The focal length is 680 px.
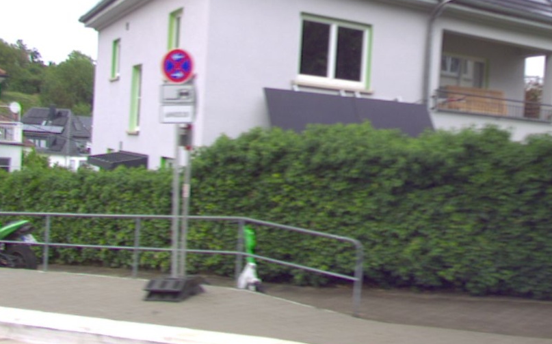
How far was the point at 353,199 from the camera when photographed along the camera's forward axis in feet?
34.6

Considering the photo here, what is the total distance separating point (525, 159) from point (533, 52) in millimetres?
8956

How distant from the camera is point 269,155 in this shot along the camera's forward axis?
11059mm

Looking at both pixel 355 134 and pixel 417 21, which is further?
pixel 417 21

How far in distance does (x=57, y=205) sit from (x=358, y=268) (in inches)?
267

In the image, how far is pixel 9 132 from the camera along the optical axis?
127 ft

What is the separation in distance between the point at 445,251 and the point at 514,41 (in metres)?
7.81

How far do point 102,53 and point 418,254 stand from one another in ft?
48.0

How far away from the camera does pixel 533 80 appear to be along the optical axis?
61.5 ft

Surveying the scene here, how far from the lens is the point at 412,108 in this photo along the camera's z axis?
14266 mm

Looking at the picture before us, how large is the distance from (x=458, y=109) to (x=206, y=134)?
22.6ft

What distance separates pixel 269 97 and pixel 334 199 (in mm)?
3056

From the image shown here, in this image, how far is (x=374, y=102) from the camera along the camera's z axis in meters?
13.9

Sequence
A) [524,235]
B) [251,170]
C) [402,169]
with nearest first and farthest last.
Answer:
1. [524,235]
2. [402,169]
3. [251,170]

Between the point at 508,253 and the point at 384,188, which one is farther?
the point at 384,188

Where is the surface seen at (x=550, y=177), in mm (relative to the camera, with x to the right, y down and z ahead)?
(3815, 92, 9018)

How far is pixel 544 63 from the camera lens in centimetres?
1647

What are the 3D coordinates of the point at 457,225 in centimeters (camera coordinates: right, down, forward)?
(263, 77, 966)

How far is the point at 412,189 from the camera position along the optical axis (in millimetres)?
10074

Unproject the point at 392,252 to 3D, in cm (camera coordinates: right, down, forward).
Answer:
(177, 120, 1020)

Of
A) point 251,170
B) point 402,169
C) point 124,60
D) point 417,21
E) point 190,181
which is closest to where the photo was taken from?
point 402,169

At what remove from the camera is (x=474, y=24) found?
591 inches

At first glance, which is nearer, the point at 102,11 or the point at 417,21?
the point at 417,21
